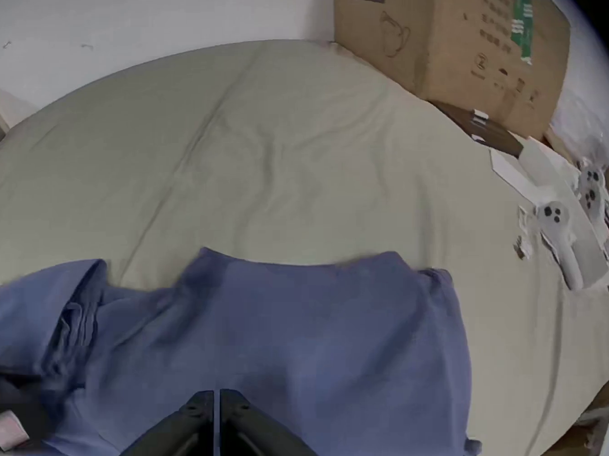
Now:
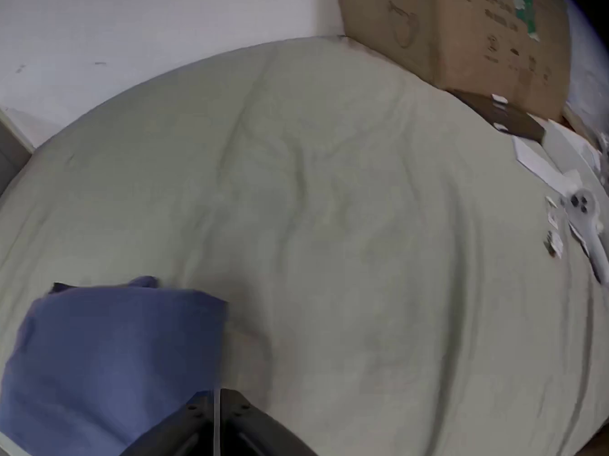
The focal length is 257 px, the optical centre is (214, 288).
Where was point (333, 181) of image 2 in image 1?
[301, 173]
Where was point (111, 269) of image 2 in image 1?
[66, 249]
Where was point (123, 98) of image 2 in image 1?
[103, 84]
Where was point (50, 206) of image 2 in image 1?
[16, 185]
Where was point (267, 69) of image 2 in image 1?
[249, 65]
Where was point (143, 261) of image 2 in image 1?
[99, 241]
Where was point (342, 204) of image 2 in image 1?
[307, 194]
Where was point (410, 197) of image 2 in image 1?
[378, 193]
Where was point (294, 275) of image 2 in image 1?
[252, 261]
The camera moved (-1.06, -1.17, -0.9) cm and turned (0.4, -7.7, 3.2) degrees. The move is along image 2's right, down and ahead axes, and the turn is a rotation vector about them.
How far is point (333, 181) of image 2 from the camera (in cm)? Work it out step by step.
Same point in image 1: (301, 173)
Lens distortion: too large to triangulate
Depth ~ 23.1 cm
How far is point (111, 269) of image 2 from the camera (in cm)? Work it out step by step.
Same point in image 1: (66, 249)
Lens distortion: too large to triangulate
Depth ~ 27.8 cm
